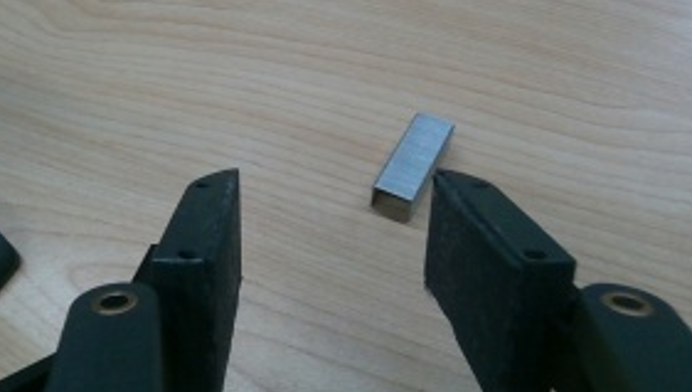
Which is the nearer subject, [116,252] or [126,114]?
[116,252]

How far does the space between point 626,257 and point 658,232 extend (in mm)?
14

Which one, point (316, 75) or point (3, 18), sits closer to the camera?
point (316, 75)

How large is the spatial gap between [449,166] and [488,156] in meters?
0.014

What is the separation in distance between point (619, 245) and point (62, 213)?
165 mm

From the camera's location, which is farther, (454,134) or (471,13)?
(471,13)

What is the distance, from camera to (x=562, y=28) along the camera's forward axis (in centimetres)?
22.0

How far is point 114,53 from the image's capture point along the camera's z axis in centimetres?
20.9

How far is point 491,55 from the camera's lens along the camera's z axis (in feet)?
0.686

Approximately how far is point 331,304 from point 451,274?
0.182ft

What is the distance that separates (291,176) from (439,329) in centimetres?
6.5

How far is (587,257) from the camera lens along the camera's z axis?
0.509 ft

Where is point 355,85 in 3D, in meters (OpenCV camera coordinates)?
(0.003, -0.041, 0.198)

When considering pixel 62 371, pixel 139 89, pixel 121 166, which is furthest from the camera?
pixel 139 89

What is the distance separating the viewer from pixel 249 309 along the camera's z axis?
0.467ft

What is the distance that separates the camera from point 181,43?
0.213m

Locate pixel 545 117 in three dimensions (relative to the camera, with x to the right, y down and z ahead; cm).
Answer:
(6.7, -2.7, 18.9)

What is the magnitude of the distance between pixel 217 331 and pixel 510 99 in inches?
5.95

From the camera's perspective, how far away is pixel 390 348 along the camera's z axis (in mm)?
137

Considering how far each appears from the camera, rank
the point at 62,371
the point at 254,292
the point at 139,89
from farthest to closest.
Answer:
1. the point at 139,89
2. the point at 254,292
3. the point at 62,371

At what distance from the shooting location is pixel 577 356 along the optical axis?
0.072 meters

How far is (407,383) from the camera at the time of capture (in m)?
0.132

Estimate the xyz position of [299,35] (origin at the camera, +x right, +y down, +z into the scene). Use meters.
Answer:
(-0.019, -0.066, 0.216)
